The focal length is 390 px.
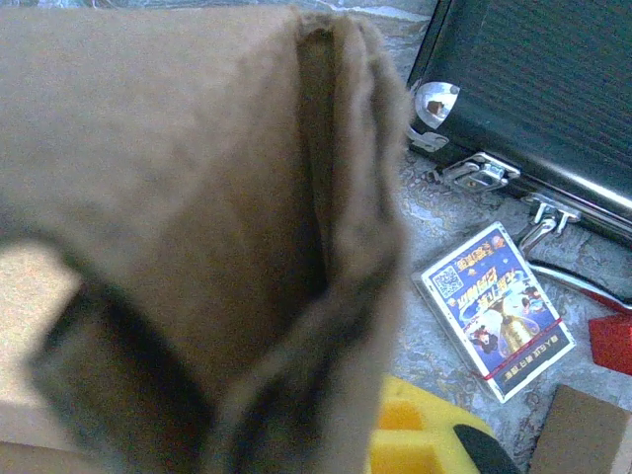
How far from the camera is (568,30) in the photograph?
0.606ft

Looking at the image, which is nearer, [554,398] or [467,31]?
[467,31]

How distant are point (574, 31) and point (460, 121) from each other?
0.074m

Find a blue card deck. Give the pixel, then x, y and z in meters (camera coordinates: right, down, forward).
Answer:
[497,311], at (0.104, 0.043, 0.221)

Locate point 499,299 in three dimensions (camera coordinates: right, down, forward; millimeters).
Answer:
(105, 36, 222)

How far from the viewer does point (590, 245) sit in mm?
253

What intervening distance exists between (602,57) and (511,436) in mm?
218

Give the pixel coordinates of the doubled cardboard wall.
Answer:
(197, 197)

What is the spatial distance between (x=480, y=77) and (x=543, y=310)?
5.48 inches

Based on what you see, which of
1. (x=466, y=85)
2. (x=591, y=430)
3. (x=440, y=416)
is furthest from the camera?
(x=591, y=430)

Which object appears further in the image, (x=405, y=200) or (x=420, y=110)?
(x=405, y=200)

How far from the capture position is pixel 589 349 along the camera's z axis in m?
0.249

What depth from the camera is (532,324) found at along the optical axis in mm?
224

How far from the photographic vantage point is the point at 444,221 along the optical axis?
0.240 m

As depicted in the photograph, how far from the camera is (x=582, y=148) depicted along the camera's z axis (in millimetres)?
183

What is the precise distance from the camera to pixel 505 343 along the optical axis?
22.0 centimetres

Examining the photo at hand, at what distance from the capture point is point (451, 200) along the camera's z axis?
242 millimetres

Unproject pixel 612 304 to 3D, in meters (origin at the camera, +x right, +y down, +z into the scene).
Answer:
(0.188, 0.043, 0.243)
